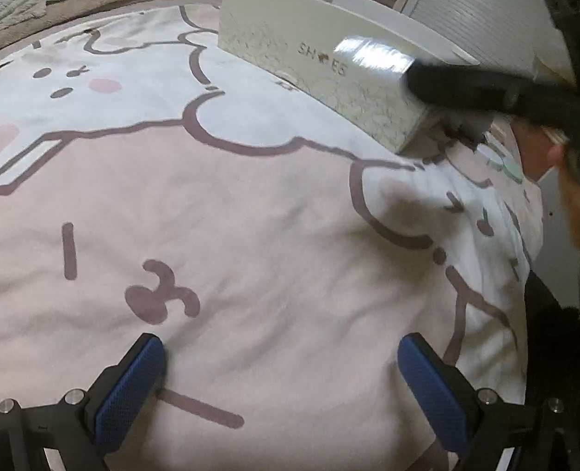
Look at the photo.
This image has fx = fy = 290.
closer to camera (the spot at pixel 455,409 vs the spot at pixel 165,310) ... spot at pixel 455,409
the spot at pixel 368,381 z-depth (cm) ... 12.2
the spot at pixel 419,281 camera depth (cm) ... 17.0
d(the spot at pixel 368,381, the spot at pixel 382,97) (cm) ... 24.4
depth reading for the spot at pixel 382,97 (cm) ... 24.4
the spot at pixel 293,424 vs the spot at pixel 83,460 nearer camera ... spot at pixel 83,460
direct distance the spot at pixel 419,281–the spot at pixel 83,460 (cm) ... 18.9
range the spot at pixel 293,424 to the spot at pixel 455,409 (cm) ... 7.0
